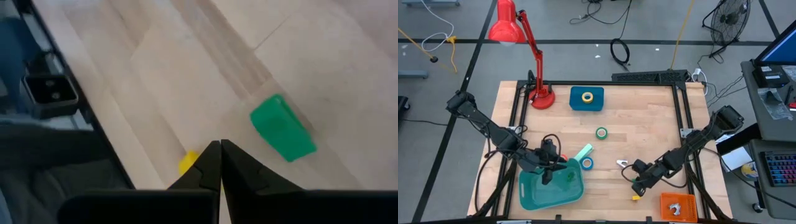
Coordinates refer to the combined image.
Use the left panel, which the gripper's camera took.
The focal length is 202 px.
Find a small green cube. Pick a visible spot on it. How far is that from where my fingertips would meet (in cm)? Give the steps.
Where the fingertips would meet: at (220, 148), depth ≈ 10.9 cm
Small green cube: at (283, 127), depth ≈ 11.1 cm
Ahead = object depth - fingertip depth = 11.1 - 10.9 = 0.2 cm
Right of the fingertips ≈ 3.5 cm
Down from the fingertips ≈ -1.1 cm
Distance = √(ahead² + right² + down²) = √(0.2² + 3.5² + (-1.1)²) = 3.7 cm
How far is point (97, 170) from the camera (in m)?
0.691
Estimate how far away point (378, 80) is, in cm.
10.0
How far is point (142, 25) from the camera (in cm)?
18.0
